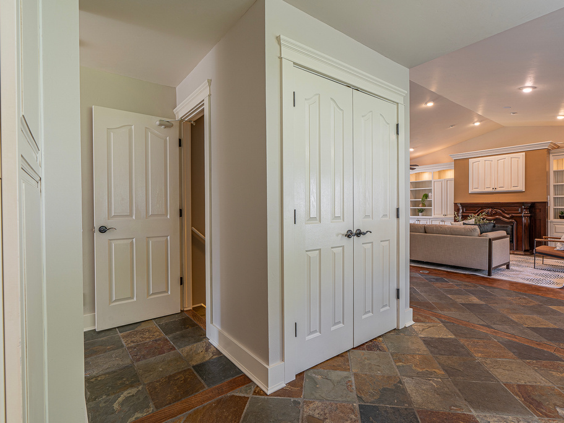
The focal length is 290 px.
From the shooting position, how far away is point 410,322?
112 inches

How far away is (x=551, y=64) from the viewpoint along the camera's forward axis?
364 cm

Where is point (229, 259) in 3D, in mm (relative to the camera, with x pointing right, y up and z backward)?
(-400, -373, -2261)

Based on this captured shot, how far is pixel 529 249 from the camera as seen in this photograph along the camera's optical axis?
7093 millimetres

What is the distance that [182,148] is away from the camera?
10.7ft

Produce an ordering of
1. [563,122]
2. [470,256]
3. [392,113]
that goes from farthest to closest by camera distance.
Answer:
[563,122] > [470,256] > [392,113]

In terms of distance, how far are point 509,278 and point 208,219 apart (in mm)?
4833

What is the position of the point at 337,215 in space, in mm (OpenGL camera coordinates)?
(427, -33, -2230)

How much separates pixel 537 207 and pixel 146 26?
8.87 m

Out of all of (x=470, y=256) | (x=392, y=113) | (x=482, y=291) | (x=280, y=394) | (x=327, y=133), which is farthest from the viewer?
(x=470, y=256)

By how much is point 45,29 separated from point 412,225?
587cm

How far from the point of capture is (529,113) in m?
6.07

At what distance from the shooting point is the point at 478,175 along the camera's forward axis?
317 inches

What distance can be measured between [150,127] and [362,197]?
227cm

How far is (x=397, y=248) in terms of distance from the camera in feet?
8.98

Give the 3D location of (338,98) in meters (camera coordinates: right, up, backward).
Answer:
(0.44, 0.86, -2.22)

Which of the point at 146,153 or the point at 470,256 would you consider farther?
the point at 470,256

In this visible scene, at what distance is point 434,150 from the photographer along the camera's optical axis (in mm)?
9878

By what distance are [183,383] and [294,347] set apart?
77 centimetres

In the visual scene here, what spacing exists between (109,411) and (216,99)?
88.1 inches

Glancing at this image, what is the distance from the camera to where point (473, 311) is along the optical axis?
125 inches

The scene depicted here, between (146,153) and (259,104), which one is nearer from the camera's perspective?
(259,104)

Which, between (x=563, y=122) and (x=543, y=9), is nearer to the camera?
(x=543, y=9)
